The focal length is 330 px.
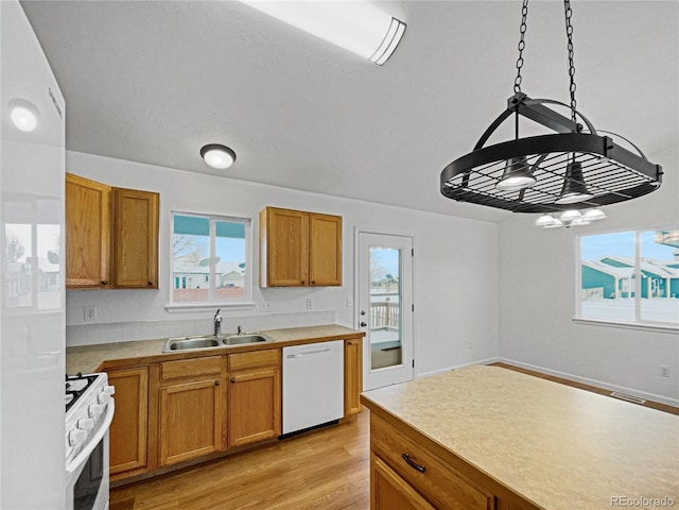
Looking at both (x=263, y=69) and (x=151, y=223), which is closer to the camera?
(x=263, y=69)

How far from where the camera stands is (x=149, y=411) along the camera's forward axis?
231 cm

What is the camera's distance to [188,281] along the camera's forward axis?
10.2 feet

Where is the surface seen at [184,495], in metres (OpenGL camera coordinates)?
(-1.05, -1.63, -2.21)

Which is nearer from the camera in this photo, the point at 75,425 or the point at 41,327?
the point at 41,327

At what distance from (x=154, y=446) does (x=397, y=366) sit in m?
2.93

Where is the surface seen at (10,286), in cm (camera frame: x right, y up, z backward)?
(-55, -5, -54)

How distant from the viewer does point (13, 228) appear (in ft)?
1.82

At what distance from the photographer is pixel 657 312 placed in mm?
3867

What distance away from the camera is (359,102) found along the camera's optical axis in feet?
8.34

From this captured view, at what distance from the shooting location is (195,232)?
317 centimetres

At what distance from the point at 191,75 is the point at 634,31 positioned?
10.1 ft

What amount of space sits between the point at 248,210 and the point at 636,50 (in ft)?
11.4

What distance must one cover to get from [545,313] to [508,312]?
0.61m

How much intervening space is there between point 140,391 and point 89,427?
37.8 inches

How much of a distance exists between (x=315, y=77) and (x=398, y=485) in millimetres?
2398

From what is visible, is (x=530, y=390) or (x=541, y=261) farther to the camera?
(x=541, y=261)

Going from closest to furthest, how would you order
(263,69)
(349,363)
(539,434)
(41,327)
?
(41,327) → (539,434) → (263,69) → (349,363)

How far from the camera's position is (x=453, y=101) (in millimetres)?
2695

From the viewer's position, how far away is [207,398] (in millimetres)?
2502

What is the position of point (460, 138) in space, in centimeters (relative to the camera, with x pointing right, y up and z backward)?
(118, 113, -315)

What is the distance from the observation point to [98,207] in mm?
2322

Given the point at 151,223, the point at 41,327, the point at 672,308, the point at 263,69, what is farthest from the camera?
the point at 672,308
